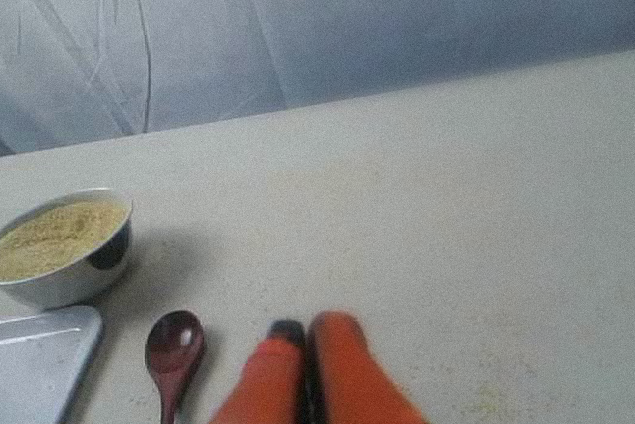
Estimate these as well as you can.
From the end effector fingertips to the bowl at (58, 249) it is 394 millimeters.
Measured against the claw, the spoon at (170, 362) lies left.
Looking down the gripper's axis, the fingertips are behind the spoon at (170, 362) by 221 millimeters.
